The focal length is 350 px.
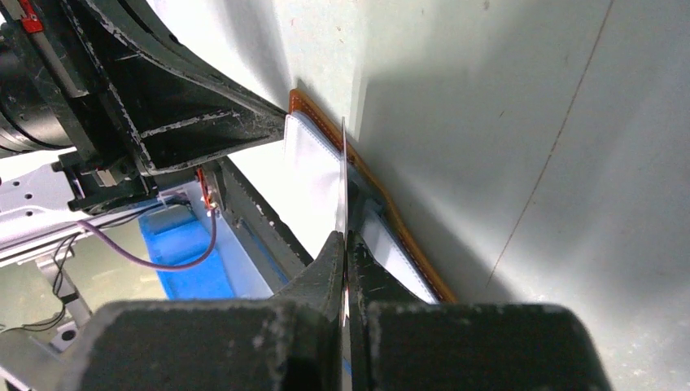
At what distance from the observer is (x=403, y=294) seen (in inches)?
3.26

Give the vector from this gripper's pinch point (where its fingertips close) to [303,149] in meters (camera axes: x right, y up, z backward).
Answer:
(-0.024, 0.043, -0.039)

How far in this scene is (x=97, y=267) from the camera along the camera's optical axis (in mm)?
796

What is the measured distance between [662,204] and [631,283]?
0.072 feet

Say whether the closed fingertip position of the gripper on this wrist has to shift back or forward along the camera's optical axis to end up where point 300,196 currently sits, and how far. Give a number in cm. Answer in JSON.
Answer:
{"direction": "forward", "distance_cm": 7.8}

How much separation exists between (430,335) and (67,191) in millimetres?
475

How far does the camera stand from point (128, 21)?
6.66 inches

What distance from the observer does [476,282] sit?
0.13 metres

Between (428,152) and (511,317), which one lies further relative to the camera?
(428,152)

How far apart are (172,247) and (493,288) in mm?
701

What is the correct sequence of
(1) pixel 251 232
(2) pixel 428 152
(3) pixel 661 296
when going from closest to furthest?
(3) pixel 661 296
(2) pixel 428 152
(1) pixel 251 232

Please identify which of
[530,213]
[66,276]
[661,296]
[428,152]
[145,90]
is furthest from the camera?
[66,276]

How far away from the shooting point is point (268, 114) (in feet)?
0.64

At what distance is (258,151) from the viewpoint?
282mm

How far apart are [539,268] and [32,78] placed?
8.73 inches

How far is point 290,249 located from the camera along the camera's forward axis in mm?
295

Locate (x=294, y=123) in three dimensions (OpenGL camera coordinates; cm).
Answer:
(-2.8, 3.8, -18.3)

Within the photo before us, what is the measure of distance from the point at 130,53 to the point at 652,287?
22.0 centimetres

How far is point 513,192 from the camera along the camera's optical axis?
0.10 m

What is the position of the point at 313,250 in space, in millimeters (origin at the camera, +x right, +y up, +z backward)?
(-25, -39, -256)

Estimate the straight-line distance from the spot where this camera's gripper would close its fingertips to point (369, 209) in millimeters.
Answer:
16

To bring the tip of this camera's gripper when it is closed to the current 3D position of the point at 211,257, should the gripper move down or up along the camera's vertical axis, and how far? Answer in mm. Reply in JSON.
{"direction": "down", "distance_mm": 103}

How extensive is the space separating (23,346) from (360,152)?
2.854 ft

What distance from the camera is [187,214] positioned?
78.9 centimetres

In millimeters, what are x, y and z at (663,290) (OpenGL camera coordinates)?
(72, -21, -79)

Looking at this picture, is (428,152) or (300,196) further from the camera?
(300,196)

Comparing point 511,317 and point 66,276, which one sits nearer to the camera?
point 511,317
